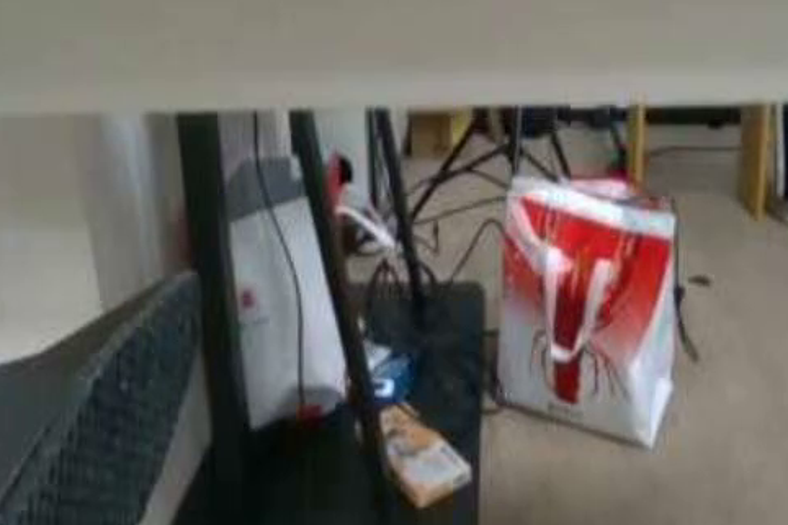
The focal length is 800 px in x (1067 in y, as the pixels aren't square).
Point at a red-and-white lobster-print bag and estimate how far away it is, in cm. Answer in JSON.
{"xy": [586, 354], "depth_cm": 134.0}
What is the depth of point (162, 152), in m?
1.069
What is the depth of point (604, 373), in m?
1.346
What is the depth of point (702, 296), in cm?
183.4
